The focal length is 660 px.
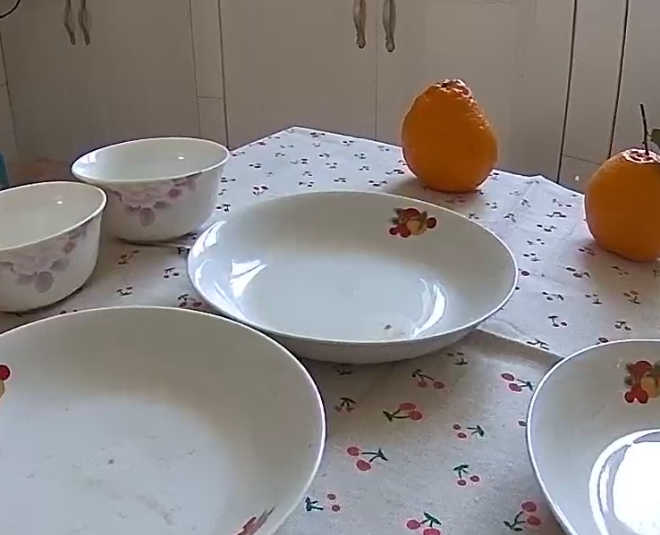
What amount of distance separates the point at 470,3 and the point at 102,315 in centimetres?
101.1

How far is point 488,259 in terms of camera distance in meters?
0.385

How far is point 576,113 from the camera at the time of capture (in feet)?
3.587

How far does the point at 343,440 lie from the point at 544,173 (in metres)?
1.001

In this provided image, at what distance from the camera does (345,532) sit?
0.233 metres

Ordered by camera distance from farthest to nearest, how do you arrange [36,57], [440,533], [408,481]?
1. [36,57]
2. [408,481]
3. [440,533]

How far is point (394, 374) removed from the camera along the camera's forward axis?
323mm

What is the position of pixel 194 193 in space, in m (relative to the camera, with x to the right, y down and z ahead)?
(-0.088, -0.050, 0.434)

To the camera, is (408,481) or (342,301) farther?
(342,301)

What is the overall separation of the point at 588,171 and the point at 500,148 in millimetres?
169

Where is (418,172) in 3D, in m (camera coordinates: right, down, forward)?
(0.074, -0.081, 0.561)

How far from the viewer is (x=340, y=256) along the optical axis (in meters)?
0.431

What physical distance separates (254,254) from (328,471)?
18.2cm

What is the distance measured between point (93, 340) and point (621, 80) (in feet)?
3.313

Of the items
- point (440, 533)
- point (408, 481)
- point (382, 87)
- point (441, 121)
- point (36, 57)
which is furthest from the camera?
point (36, 57)

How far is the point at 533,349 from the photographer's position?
13.48 inches

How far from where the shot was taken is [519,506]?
24.8 cm

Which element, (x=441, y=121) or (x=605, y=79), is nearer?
(x=441, y=121)

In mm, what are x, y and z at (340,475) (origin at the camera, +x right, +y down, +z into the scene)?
(5, 83, 259)

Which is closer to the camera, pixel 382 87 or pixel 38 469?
pixel 38 469

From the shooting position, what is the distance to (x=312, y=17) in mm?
1285

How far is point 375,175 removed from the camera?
0.589 meters

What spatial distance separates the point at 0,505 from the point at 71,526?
0.035 meters
